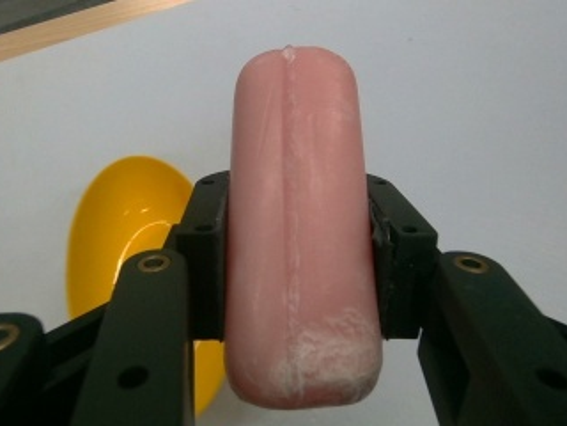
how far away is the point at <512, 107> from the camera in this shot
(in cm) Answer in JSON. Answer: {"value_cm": 29.6}
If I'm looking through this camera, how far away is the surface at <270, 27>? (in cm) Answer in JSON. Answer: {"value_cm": 32.9}
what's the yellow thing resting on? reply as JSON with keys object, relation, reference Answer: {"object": "yellow dish", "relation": "on", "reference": "pale surface"}
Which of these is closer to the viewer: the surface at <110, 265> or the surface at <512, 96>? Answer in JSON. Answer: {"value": "surface at <110, 265>"}
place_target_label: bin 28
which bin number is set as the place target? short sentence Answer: The place target is bin 28.
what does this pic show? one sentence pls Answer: A black gripper holds a pink, sausage-shaped object with a seam down its length above a pale surface, with a shiny yellow dish off to the left.
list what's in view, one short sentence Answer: A pink sausage-shaped object, a yellow bowl-like dish, black gripper fingers and a pale surface with a wood-coloured edge.
